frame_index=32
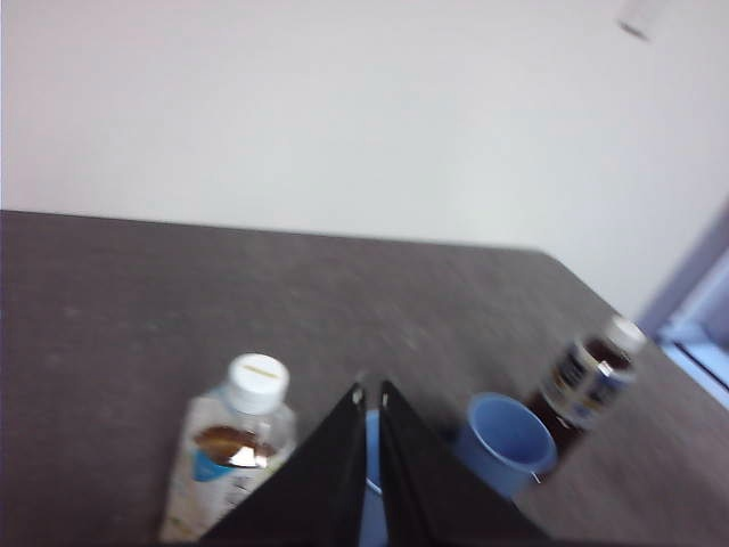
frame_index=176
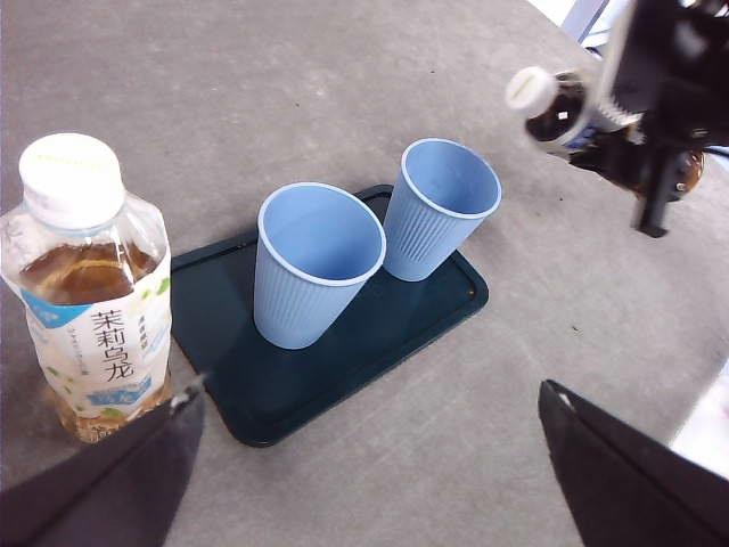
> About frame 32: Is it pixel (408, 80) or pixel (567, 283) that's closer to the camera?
pixel (408, 80)
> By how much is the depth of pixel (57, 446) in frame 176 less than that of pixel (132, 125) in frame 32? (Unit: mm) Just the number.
347
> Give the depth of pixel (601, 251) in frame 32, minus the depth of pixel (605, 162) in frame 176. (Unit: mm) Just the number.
952
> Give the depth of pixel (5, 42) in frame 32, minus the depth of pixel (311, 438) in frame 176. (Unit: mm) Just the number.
189
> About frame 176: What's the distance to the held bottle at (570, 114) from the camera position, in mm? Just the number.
380
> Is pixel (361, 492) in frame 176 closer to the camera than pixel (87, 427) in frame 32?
yep
